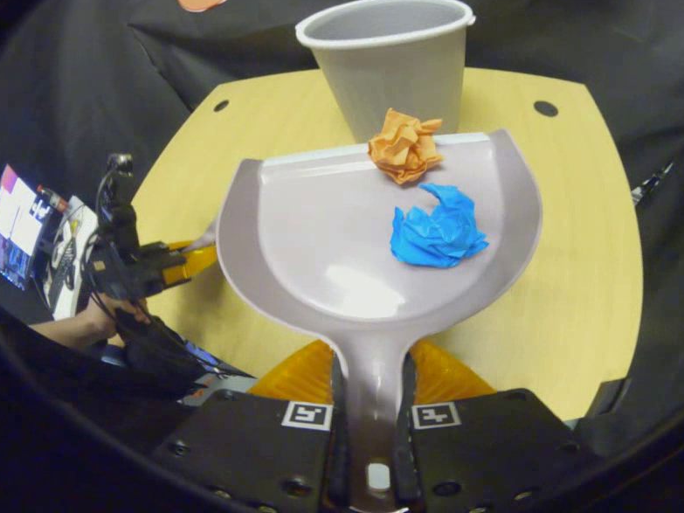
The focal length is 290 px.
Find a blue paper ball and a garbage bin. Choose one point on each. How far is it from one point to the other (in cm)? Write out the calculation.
Blue paper ball: at (438, 227), depth ≈ 15.7 cm
Garbage bin: at (387, 58), depth ≈ 25.5 cm
Offset across the image ≈ 20.0 cm
Depth offset = 25.5 - 15.7 = 9.8 cm
Straight-line distance = sqrt(offset across the image^2 + depth offset^2) = sqrt(20.0^2 + 9.8^2) = 22.3 cm
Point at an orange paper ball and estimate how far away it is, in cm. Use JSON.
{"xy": [405, 145], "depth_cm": 17.2}
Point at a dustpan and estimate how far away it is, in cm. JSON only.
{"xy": [336, 251], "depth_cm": 17.4}
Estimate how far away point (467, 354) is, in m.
0.284
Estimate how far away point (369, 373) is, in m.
0.110
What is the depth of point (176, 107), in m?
0.828
